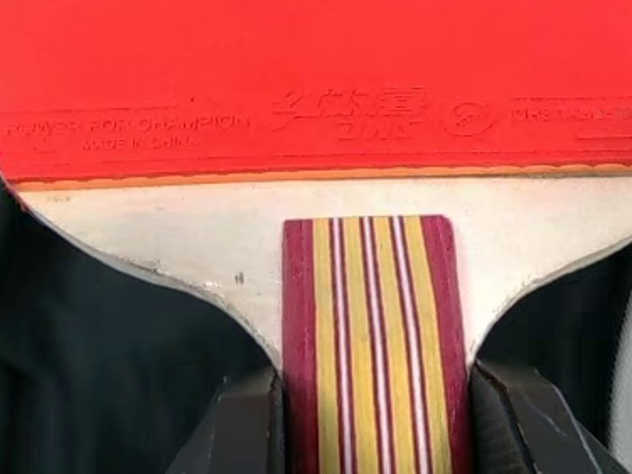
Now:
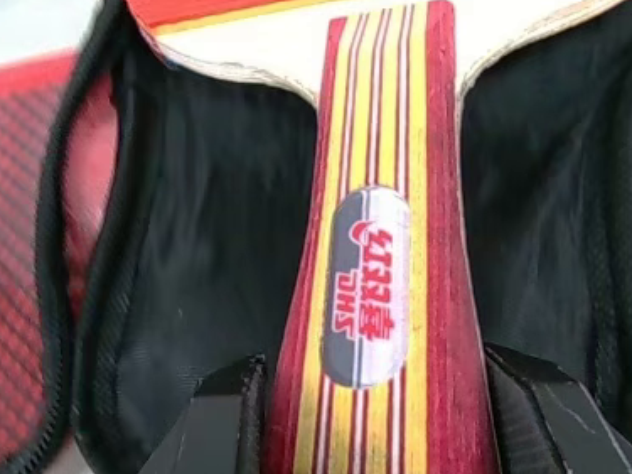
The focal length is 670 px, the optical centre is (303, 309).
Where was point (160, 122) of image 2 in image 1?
[35, 406]
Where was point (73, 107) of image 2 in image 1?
out of view
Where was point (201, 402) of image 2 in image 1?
on the gripper
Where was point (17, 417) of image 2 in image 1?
out of view
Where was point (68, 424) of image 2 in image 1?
out of view
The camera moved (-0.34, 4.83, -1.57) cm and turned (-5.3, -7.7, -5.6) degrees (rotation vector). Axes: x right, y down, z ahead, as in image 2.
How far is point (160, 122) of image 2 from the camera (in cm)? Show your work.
In image 1: (35, 406)
Lens distortion: small
Corrected for the turn = (35, 406) rotated by (5.3, 7.7, 5.6) degrees = (131, 320)
Shift in y = 320 - 122 = 198 px
Pixels from centre = 320 - 309 = 11 px
Depth = (focal length * move down - pixels from centre * move ahead) / shift = (670 * 4.83 - 11 * (-1.57)) / 198 = (3236.1 - (-17.27)) / 198 = 3253.37 / 198 = 16.4 cm
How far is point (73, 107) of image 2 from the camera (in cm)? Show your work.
In image 1: out of view, so can't triangulate
Estimated depth: about 16.9 cm
